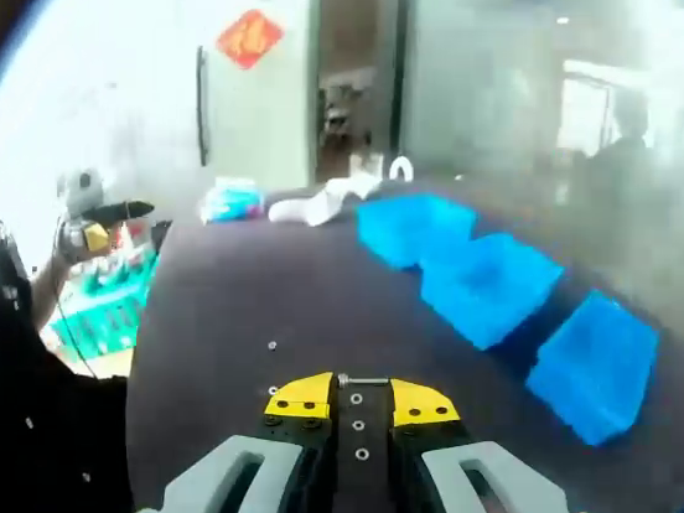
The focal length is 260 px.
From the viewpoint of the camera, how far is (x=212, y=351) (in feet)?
0.79

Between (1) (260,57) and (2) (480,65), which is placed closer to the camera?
(2) (480,65)

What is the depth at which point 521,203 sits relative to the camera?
464 millimetres

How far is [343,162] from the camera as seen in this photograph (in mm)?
1560

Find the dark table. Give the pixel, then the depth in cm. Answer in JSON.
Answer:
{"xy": [231, 321], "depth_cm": 27.8}

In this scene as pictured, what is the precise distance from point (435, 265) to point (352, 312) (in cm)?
10.5

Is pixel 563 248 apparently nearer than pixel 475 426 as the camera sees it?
No

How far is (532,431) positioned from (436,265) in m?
0.20

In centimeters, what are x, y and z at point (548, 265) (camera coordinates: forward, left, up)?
(26.4, -26.6, -1.3)

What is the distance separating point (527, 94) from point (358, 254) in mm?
474

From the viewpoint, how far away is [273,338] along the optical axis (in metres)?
0.26

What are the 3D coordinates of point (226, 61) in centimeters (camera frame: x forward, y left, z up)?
(115.7, 74.5, 117.2)

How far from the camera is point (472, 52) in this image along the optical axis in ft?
1.40

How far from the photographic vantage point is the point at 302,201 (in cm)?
49.7

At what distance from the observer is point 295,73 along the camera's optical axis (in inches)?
52.27

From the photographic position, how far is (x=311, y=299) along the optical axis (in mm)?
311

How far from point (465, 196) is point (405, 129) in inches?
12.42
